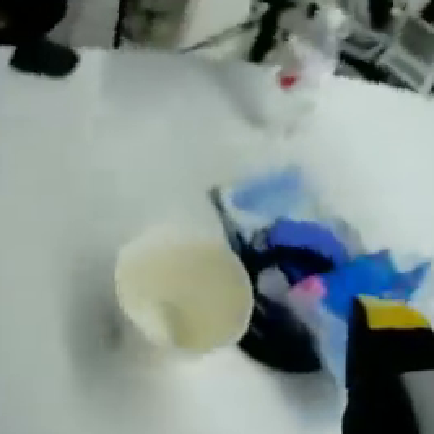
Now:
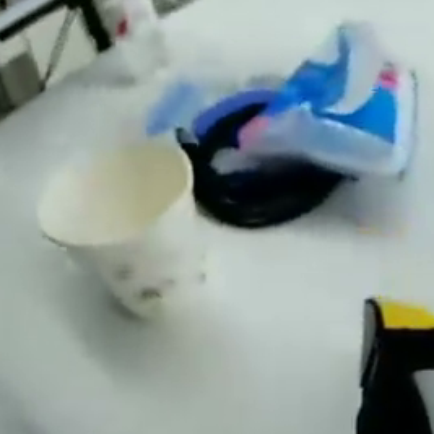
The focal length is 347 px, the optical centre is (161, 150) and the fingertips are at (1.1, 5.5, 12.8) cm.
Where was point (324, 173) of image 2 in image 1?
[315, 359]
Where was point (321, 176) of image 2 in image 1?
[312, 358]
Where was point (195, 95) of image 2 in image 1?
[294, 194]
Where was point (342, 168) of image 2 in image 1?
[327, 367]
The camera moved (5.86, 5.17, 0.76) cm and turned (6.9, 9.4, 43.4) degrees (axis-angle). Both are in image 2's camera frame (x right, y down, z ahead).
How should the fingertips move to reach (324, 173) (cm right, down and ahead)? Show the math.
Same point in image 1: (315, 359)
Lens distortion: too large to triangulate
Estimated depth ≈ 19.2 cm
Right of the camera ≈ 9.8 cm
Down from the camera ≈ 1.4 cm
From the fingertips = (right, down, depth) - fingertips = (9.8, 1.4, 19.2) - (1.1, 5.5, 12.8) = (8.7, -4.1, 6.4) cm
Between the fingers? no
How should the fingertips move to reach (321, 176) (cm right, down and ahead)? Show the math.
Same point in image 1: (312, 358)
Lens distortion: too large to triangulate
Estimated depth ≈ 19.3 cm
Right of the camera ≈ 9.6 cm
Down from the camera ≈ 1.6 cm
From the fingertips = (right, down, depth) - fingertips = (9.6, 1.6, 19.3) - (1.1, 5.5, 12.8) = (8.5, -3.9, 6.5) cm
Between the fingers? no
